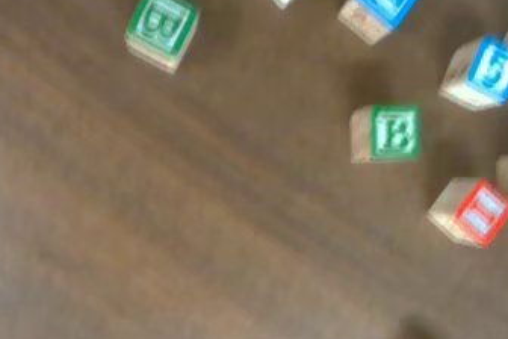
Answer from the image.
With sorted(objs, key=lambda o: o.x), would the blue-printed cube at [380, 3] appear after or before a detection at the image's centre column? after
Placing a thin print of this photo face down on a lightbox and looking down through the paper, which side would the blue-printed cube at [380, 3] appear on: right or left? left
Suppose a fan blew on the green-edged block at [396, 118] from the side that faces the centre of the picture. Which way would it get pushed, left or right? right
